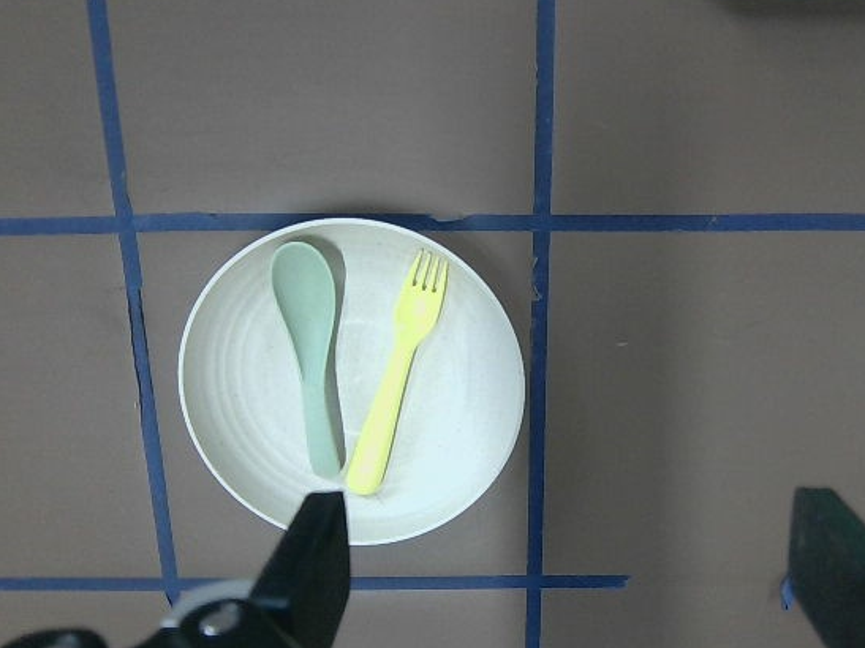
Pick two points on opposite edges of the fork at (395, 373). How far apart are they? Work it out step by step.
Actual size ≈ 15.6 cm
Edges: (357, 491), (435, 256)
Size in pixels = sqrt((435 - 357)^2 + (491 - 256)^2) = 248 px
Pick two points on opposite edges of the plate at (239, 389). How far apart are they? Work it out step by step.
Actual size ≈ 20.2 cm
Edges: (183, 341), (521, 416)
Size in pixels = sqrt((521 - 183)^2 + (416 - 341)^2) = 346 px
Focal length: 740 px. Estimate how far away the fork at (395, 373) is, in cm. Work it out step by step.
Distance from the camera = focal length * actual size / size in pixels = 740 * 15.6 / 248 = 46.5 cm
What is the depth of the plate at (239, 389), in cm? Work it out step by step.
Distance from the camera = focal length * actual size / size in pixels = 740 * 20.2 / 346 = 43.2 cm
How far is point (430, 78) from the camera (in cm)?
40.7
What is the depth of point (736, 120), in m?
0.42
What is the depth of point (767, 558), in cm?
49.0
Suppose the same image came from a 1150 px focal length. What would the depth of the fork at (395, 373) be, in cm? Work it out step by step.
Distance from the camera = focal length * actual size / size in pixels = 1150 * 15.6 / 248 = 72.3 cm
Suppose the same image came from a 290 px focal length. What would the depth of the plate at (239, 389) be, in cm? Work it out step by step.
Distance from the camera = focal length * actual size / size in pixels = 290 * 20.2 / 346 = 16.9 cm
